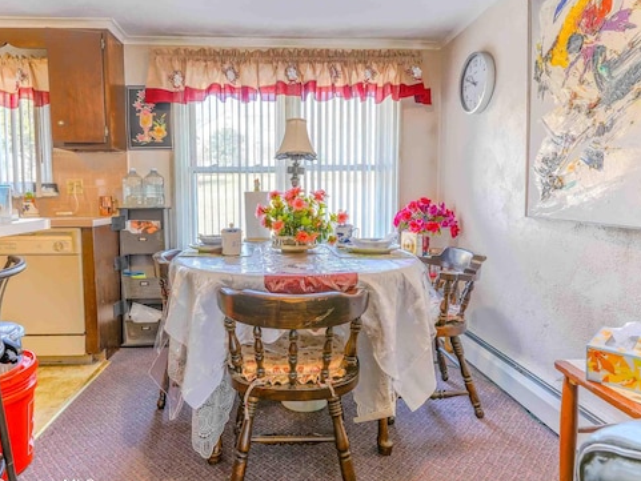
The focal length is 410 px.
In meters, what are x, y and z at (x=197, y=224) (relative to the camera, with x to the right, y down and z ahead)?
(-1.01, -0.13, 3.24)

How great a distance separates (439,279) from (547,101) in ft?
3.36

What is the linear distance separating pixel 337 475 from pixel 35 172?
9.93 ft

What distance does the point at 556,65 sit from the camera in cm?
196

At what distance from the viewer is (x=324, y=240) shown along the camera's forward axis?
7.13 feet

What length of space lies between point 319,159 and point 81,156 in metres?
1.88

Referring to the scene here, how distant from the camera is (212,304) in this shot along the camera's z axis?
5.19 feet

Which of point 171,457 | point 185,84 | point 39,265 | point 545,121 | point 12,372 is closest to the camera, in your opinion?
point 12,372

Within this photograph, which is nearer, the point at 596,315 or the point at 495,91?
the point at 596,315

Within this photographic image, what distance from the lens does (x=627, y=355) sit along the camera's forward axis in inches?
46.9

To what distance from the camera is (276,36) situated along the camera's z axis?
3.07 meters

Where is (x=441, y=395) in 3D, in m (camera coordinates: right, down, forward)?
(0.61, 0.79, 2.18)

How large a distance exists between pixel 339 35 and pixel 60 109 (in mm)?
2128

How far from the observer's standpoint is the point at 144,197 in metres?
3.10

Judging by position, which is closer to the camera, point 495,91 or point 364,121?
point 495,91

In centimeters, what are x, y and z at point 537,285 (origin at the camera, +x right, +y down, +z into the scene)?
(111, 23, 222)

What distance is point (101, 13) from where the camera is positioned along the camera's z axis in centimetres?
256

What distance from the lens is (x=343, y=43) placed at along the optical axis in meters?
3.18

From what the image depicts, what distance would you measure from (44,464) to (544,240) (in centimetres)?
251

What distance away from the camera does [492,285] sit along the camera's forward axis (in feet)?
8.66

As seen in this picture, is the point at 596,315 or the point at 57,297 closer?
the point at 596,315

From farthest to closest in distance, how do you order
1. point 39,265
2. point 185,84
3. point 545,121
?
point 185,84 → point 39,265 → point 545,121

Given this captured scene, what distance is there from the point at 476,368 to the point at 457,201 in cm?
117
